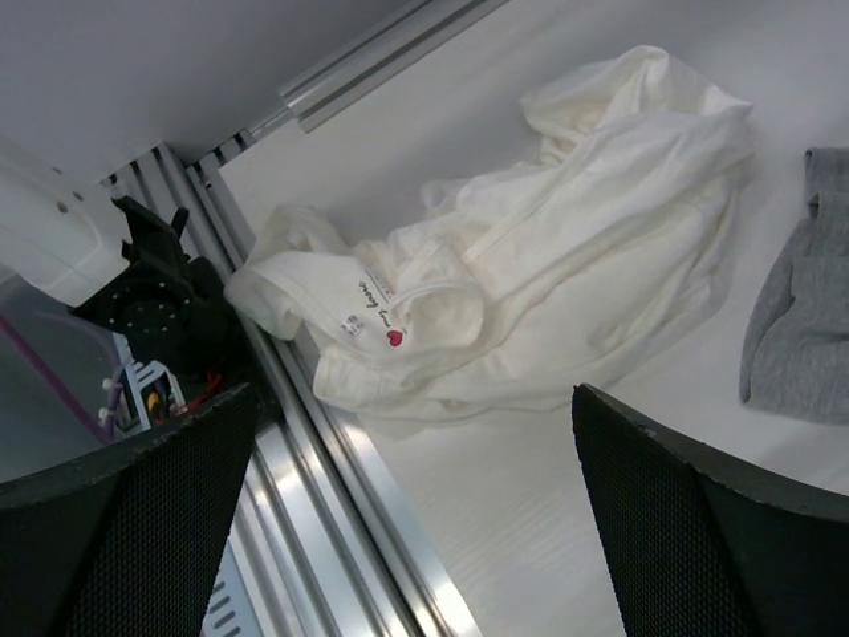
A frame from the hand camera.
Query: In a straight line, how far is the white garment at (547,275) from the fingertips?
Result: 0.226 m.
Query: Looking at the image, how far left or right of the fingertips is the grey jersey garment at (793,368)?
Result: Right by 0.240 m.
